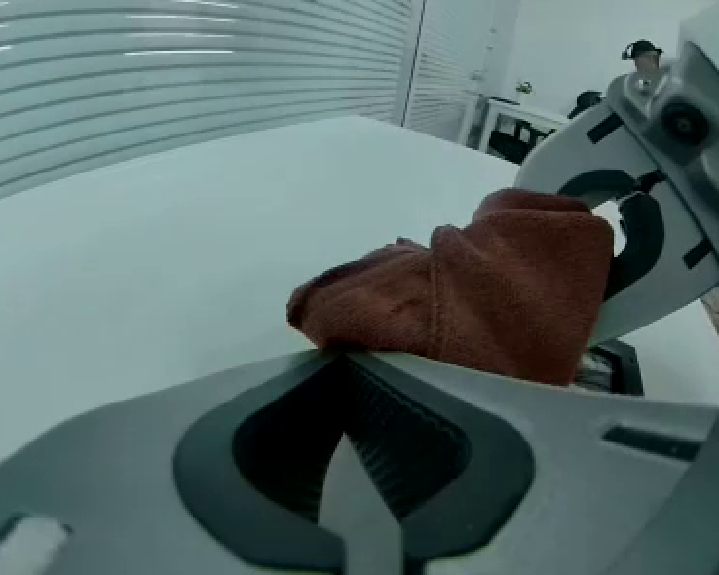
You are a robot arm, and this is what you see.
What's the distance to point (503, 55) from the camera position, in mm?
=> 1514
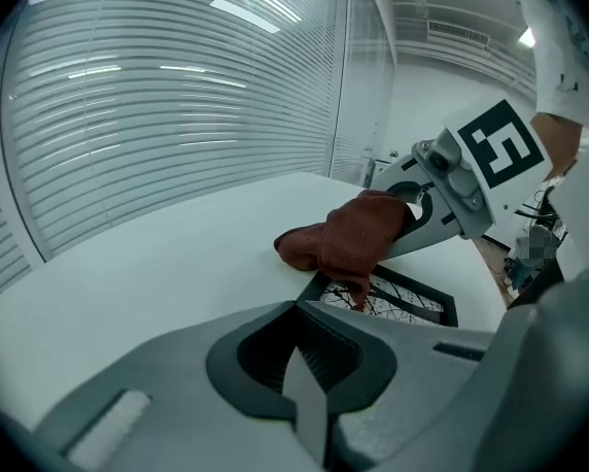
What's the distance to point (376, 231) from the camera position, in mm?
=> 130
